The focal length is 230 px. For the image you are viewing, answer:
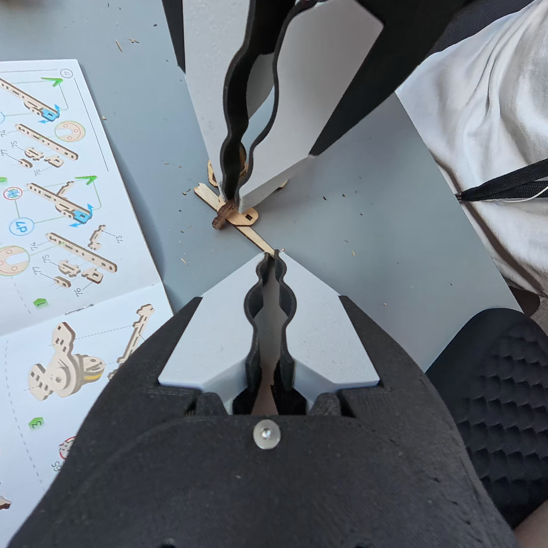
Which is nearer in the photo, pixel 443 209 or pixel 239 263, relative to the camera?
pixel 239 263

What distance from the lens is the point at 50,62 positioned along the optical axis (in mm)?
140

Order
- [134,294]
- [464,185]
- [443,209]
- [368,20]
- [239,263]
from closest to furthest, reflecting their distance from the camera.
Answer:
[368,20] → [134,294] → [239,263] → [443,209] → [464,185]

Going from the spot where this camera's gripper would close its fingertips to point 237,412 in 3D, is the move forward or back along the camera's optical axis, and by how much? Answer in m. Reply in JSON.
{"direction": "back", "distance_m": 0.021}

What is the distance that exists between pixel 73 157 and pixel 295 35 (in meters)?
0.14

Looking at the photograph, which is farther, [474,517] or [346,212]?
[346,212]

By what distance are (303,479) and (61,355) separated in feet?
0.41

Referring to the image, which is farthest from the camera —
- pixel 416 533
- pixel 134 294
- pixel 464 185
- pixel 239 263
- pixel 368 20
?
pixel 464 185

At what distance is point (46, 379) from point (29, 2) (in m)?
0.23

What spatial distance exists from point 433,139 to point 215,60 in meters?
0.29

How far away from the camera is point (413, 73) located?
308mm

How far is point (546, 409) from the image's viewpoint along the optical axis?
0.17 meters

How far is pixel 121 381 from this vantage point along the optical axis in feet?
0.21

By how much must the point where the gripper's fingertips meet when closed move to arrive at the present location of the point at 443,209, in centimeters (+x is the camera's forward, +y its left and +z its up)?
(6.2, -15.9, 4.6)

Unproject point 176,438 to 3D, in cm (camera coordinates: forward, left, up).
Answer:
(4.9, 2.1, -3.5)

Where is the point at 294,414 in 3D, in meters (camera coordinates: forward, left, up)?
(0.139, -0.013, -0.085)

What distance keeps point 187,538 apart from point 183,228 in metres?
0.14

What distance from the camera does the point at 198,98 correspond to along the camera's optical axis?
9.6cm

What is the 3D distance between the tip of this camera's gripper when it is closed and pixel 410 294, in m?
0.12

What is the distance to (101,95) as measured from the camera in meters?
0.15

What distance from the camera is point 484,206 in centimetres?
25.7

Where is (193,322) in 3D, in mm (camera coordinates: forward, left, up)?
(84, 29, -18)

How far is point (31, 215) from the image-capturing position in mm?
119

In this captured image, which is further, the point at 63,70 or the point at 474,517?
the point at 63,70

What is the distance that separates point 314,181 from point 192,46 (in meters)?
0.12

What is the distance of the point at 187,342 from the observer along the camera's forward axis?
7.6cm

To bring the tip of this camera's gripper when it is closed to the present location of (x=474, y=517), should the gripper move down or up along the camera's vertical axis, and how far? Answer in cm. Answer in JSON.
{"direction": "down", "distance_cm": 5.9}
